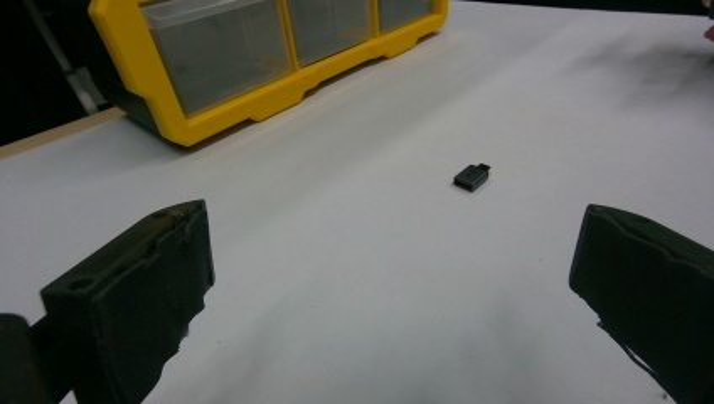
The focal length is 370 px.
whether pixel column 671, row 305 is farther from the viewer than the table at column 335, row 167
No
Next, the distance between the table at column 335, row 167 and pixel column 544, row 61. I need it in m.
Approximately 0.272 m
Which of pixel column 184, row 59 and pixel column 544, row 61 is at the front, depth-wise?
Pixel column 184, row 59
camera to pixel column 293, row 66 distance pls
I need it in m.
Approximately 0.344 m
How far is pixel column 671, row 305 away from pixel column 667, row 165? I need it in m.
Approximately 0.219 m
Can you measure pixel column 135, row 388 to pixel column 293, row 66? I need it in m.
Approximately 0.324 m
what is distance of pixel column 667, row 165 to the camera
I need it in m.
Approximately 0.230 m
